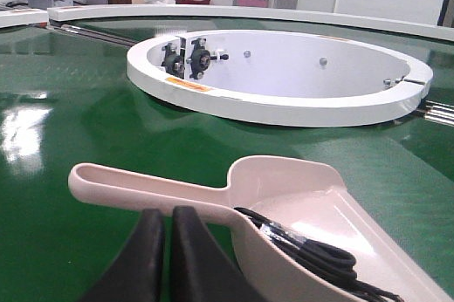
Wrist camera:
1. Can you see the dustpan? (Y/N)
Y
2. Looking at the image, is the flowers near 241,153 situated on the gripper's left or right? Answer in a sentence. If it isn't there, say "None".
None
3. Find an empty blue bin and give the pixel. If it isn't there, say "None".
None
